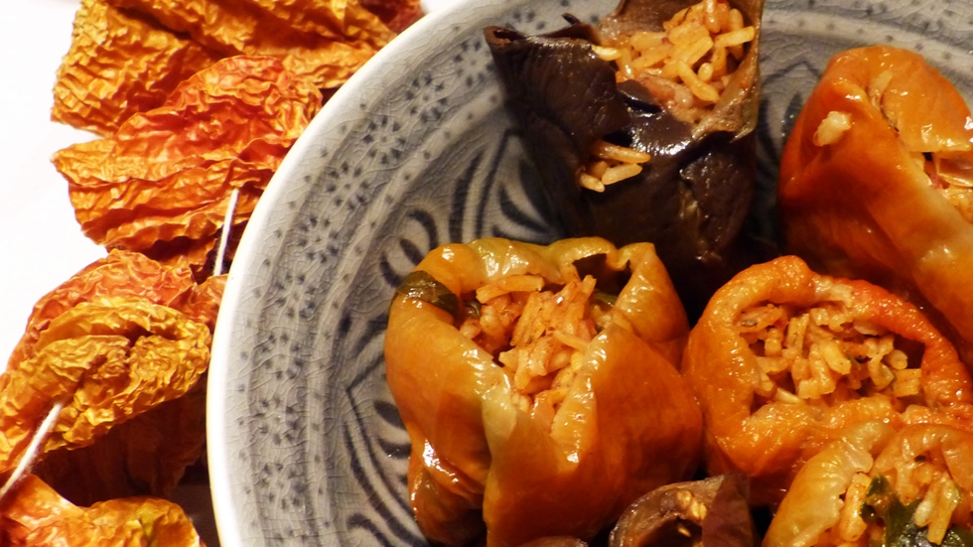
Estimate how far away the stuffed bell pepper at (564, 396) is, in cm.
32.8
